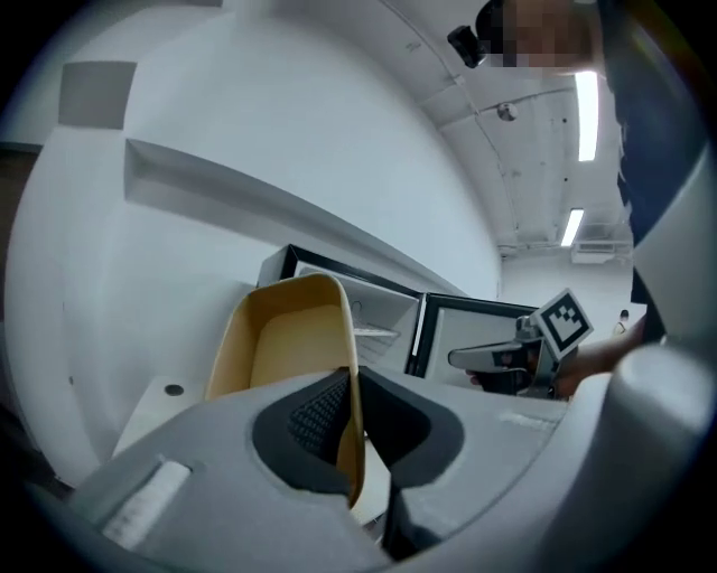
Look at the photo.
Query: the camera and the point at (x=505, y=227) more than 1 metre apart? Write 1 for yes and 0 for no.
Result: 1
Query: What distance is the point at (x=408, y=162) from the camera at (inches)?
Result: around 37.2 inches
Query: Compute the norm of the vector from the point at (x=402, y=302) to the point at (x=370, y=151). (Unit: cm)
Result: around 76.7 centimetres
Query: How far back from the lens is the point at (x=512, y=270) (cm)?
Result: around 346.3 centimetres
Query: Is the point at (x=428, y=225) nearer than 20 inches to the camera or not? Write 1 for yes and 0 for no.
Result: 0
